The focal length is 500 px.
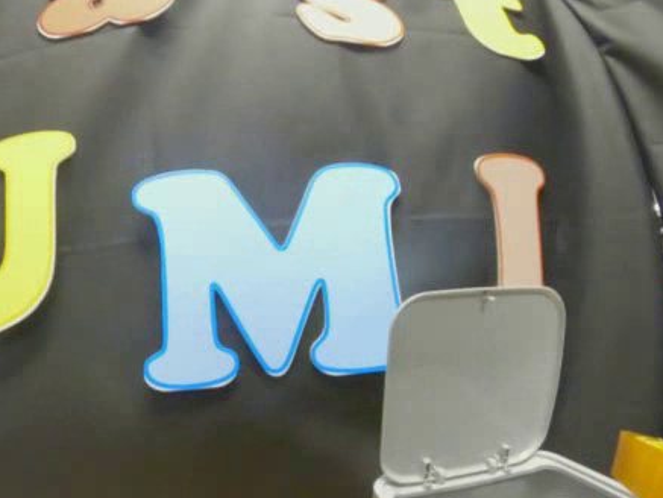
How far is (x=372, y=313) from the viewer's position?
2.325ft

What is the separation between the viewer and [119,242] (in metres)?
0.626

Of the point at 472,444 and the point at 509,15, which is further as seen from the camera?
the point at 509,15

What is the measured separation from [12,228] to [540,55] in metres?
1.071

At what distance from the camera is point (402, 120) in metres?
0.784

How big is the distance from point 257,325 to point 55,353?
28.7 cm

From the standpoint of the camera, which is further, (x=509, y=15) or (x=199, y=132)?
(x=509, y=15)

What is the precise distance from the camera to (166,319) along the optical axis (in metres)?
0.618

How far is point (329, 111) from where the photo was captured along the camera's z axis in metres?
0.772

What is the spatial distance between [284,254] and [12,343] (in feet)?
1.352

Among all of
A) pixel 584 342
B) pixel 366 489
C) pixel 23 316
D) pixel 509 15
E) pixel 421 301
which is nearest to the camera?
pixel 421 301

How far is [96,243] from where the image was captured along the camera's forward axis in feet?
2.020

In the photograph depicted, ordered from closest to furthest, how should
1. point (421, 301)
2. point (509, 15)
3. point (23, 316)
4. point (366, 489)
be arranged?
point (421, 301)
point (23, 316)
point (366, 489)
point (509, 15)

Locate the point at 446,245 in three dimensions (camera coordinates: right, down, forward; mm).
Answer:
(187, -12, 773)

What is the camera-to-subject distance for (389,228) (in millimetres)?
744

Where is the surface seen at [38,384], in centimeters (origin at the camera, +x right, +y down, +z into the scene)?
(-39.6, 20.5, 55.1)

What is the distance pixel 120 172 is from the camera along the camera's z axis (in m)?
0.649

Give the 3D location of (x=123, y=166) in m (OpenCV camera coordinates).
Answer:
(-0.291, -0.146, 0.652)

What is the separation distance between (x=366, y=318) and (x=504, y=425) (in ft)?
0.951

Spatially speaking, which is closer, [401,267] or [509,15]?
[401,267]

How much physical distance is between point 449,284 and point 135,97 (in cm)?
58.5

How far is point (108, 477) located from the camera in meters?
0.556

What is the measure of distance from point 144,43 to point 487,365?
72.7 cm
